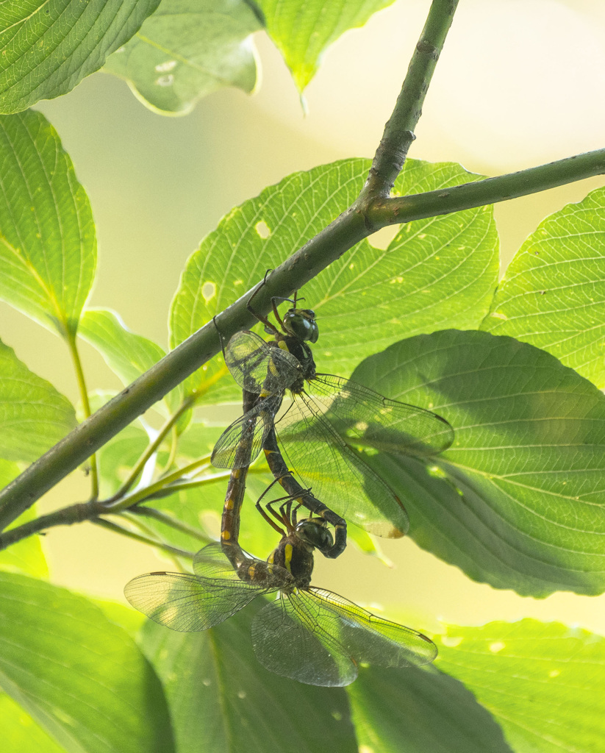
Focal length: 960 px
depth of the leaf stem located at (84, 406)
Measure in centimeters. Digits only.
26.7
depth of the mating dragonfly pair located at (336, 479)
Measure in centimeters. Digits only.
24.9
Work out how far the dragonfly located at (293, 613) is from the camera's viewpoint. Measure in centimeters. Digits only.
24.6
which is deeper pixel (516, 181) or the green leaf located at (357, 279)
green leaf located at (357, 279)
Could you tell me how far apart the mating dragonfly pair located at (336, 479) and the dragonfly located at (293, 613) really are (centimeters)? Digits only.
3.6
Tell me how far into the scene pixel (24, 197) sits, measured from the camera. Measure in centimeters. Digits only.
25.6
